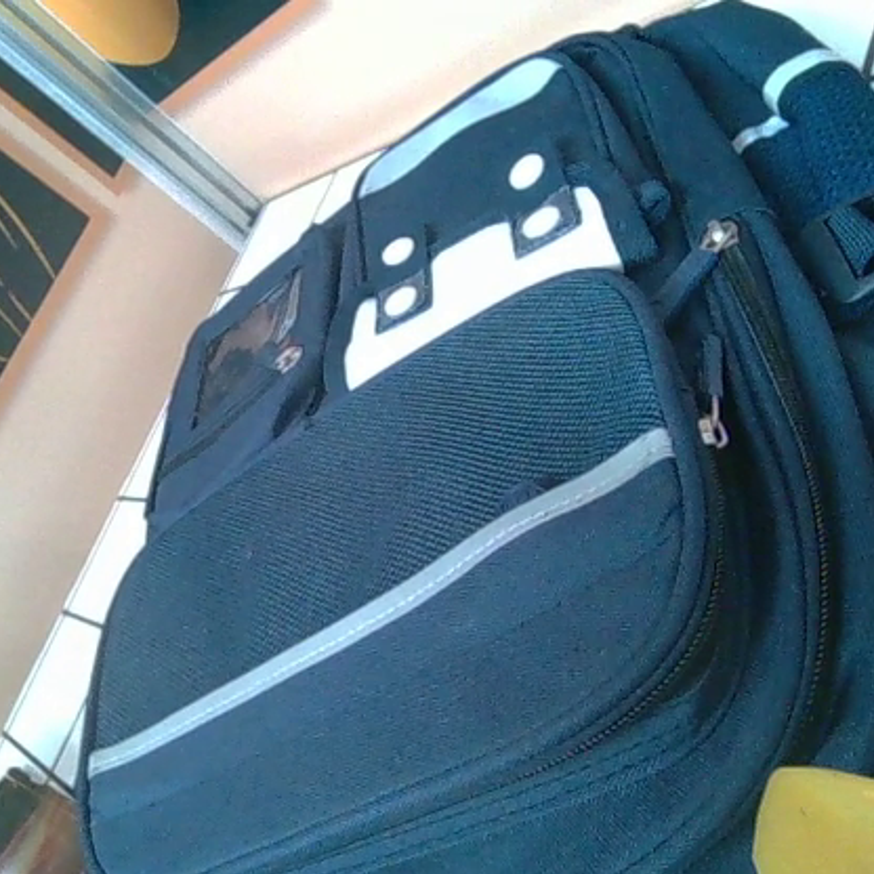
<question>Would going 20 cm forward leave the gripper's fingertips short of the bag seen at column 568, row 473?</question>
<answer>nope</answer>
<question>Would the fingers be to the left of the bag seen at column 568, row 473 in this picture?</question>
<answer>yep</answer>
